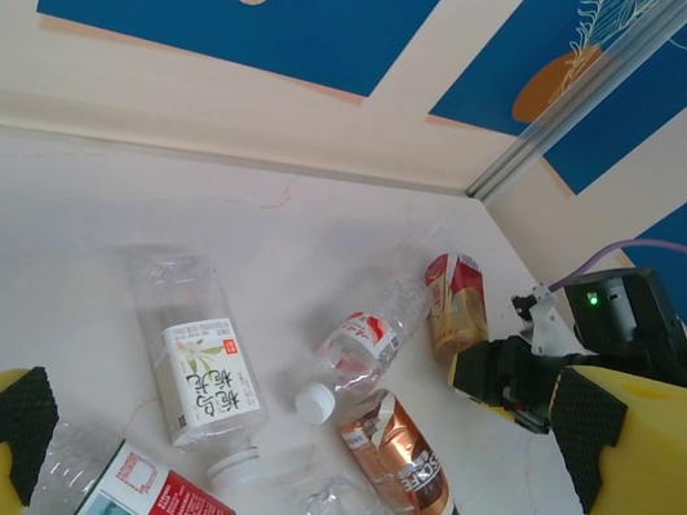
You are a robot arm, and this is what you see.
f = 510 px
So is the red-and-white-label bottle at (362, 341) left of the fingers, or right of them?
right
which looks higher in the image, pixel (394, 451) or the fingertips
the fingertips
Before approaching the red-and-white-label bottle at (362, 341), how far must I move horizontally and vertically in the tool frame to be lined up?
6.3 cm to the right, then 24.9 cm down
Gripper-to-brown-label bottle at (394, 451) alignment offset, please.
8.3 cm to the right, then 29.8 cm down
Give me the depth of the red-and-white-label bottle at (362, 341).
47.5 cm
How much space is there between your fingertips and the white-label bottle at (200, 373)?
32.0 cm
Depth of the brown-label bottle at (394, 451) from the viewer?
42.4 cm
